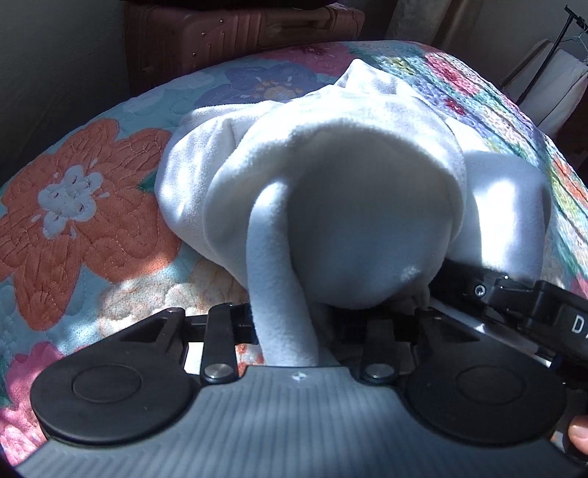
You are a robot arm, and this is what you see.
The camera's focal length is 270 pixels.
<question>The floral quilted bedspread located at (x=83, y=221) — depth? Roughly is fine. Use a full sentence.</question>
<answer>Judging by eye, the floral quilted bedspread located at (x=83, y=221) is 15 cm from the camera.</answer>
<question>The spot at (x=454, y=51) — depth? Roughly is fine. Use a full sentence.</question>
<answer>Judging by eye, the spot at (x=454, y=51) is 84 cm from the camera.</answer>
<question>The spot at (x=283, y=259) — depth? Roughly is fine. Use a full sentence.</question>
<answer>Judging by eye, the spot at (x=283, y=259) is 8 cm from the camera.</answer>
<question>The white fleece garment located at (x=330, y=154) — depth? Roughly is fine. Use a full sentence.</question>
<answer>Judging by eye, the white fleece garment located at (x=330, y=154) is 8 cm from the camera.</answer>
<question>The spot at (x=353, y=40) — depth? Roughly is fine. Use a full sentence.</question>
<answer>Judging by eye, the spot at (x=353, y=40) is 46 cm from the camera.</answer>
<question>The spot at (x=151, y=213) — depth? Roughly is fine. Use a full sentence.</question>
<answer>Judging by eye, the spot at (x=151, y=213) is 17 cm from the camera.</answer>
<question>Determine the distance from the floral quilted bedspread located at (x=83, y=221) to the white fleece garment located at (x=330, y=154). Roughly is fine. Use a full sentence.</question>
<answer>The actual distance between the floral quilted bedspread located at (x=83, y=221) and the white fleece garment located at (x=330, y=154) is close to 17 cm.</answer>
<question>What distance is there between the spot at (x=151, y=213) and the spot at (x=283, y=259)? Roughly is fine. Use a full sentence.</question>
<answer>The distance from the spot at (x=151, y=213) to the spot at (x=283, y=259) is 13 cm.</answer>
